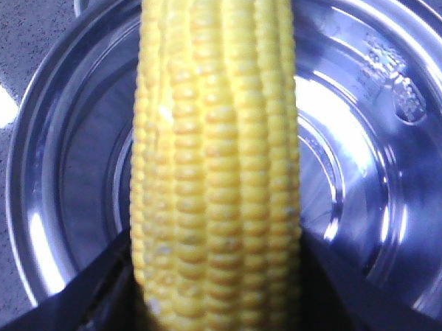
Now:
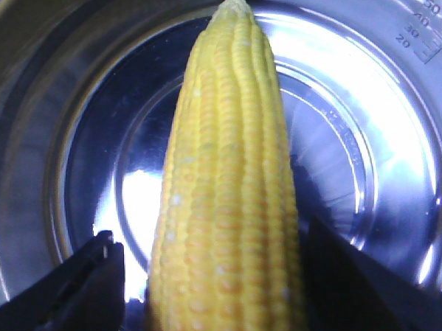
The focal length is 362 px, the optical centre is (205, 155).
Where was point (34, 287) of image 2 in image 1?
on the gripper
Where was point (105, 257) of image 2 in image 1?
on the gripper
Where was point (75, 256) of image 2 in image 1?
on the gripper
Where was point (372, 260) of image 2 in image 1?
on the gripper
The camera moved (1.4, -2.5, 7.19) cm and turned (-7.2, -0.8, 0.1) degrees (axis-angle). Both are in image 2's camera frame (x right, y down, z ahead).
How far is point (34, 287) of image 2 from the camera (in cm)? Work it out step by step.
Match in image 1: it moves with the camera, so can't triangulate
Depth ≈ 8.1 cm
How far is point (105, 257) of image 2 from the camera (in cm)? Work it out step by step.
Match in image 1: it moves with the camera, so can't triangulate
Depth ≈ 10.0 cm
